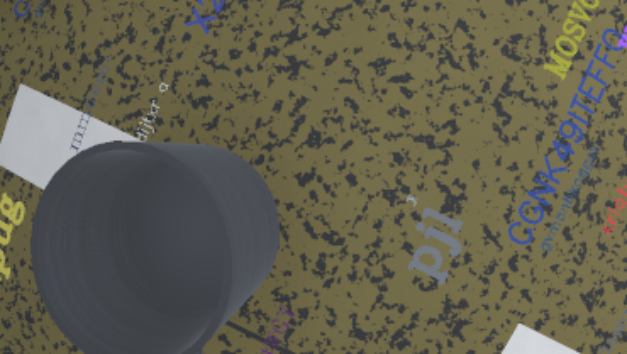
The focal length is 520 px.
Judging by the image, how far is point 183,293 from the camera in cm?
23.9

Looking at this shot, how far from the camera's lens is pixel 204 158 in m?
0.187

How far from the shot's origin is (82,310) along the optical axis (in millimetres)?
186

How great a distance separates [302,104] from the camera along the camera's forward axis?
0.232 metres

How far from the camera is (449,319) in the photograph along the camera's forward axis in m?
0.226

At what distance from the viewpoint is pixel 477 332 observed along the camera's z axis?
0.736 feet

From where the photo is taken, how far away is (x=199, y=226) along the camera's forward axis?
23.7cm

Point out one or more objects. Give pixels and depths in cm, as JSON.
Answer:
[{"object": "mug", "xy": [151, 256], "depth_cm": 24.1}]

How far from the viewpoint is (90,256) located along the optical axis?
0.683ft
